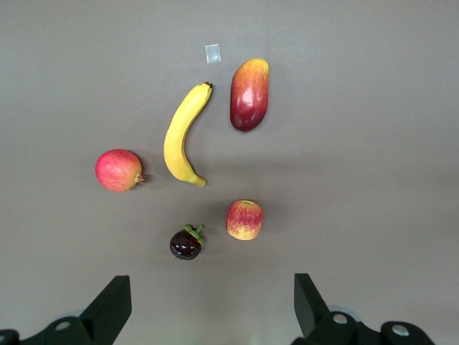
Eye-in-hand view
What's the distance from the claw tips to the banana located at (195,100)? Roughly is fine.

Roughly 0.37 metres.

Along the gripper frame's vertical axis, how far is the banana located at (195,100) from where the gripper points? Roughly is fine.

Shift 0.16 metres up.

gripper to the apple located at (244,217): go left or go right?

That's right.

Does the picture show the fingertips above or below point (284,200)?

The fingertips appear below point (284,200) in the picture.

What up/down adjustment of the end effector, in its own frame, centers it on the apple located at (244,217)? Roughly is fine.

It's 0.04 metres down.

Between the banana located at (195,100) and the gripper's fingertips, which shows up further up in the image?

The banana located at (195,100) is further up in the image.

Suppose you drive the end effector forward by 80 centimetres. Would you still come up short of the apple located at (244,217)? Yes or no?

No.

